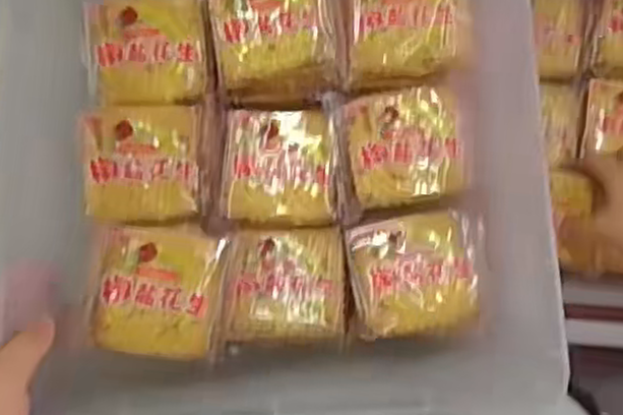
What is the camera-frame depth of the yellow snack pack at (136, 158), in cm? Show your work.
Edges: (82, 164), (204, 164)
True span across the line of sight ~ 7.6 cm
Span in the image = 204 - 82 = 122 px
Focal length ~ 750 px
Distance from the camera = focal length * true span / span in the image = 750 * 7.6 / 122 = 46.7 cm
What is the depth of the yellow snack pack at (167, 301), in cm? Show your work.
Edges: (93, 295), (223, 295)
True span across the line of sight ~ 7.7 cm
Span in the image = 223 - 93 = 130 px
Distance from the camera = focal length * true span / span in the image = 750 * 7.7 / 130 = 44.4 cm
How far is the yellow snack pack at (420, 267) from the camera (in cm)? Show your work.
Edges: (347, 273), (479, 273)
True span across the line of sight ~ 8.1 cm
Span in the image = 479 - 347 = 132 px
Distance from the camera = focal length * true span / span in the image = 750 * 8.1 / 132 = 46.0 cm
